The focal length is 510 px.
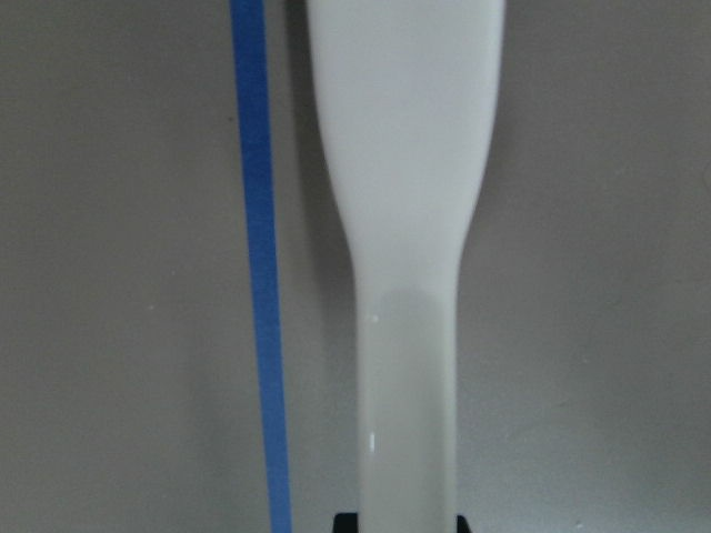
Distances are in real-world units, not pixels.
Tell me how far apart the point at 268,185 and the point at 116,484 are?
0.161 metres

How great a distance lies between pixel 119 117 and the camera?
0.164m

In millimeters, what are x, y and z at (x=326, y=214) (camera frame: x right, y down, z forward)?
(-11, -18, 180)

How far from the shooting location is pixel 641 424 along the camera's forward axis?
0.225 m

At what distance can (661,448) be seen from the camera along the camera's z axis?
231 millimetres

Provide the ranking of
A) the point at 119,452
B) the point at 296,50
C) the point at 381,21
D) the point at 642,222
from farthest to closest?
1. the point at 119,452
2. the point at 642,222
3. the point at 296,50
4. the point at 381,21

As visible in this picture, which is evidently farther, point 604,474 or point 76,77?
point 604,474

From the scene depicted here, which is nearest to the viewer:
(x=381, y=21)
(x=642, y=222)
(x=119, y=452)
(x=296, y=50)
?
(x=381, y=21)

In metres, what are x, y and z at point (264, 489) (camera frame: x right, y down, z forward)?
(-0.042, 0.103, 0.236)

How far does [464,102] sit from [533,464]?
176mm

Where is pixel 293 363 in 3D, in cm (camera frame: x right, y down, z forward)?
(-2.5, 4.0, 20.7)

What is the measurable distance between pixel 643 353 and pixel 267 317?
6.00 inches

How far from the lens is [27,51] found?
15.5 centimetres

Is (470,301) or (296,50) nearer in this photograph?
(296,50)

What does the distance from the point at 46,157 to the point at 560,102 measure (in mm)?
169

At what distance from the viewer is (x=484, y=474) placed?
0.772 feet

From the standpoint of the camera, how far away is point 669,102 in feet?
0.545

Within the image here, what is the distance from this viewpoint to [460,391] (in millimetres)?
215

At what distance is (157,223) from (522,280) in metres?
0.134

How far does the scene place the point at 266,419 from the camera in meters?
0.219

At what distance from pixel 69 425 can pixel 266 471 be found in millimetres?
86

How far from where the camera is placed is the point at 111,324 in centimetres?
19.7

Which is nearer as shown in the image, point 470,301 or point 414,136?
point 414,136
